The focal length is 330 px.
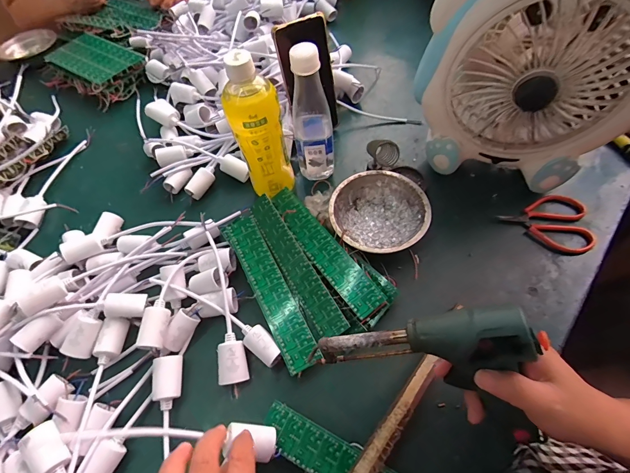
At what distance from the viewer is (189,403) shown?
0.363m

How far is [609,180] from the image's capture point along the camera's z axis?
1.568ft

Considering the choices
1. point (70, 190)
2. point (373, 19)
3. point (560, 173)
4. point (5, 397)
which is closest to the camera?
point (5, 397)

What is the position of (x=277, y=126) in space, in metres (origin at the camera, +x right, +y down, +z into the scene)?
(-0.046, -0.135, 0.402)

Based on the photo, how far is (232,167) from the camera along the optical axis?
50.4 cm

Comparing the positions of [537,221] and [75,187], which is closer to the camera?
[537,221]

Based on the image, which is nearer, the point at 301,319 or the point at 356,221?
the point at 301,319

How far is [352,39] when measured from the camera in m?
0.824

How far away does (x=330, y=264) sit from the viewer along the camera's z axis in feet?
1.289

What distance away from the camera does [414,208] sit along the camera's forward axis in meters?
0.445

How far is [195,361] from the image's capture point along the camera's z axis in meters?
0.385

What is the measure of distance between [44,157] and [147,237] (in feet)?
1.028

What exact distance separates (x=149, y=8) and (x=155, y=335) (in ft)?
2.747

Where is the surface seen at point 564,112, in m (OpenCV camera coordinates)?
(0.292, -0.144, 0.383)

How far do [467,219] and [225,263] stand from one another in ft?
1.099

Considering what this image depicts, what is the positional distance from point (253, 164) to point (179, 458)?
330 mm

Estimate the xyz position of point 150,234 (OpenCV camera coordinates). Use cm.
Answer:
(-23.4, -0.3, 46.6)

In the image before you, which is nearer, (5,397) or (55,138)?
(5,397)

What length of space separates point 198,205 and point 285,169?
156 millimetres

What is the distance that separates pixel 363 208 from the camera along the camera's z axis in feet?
1.549

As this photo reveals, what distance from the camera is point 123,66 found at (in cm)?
63.8

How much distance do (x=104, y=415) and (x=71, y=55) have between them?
702 mm

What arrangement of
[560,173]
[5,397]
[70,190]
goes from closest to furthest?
[5,397] → [560,173] → [70,190]
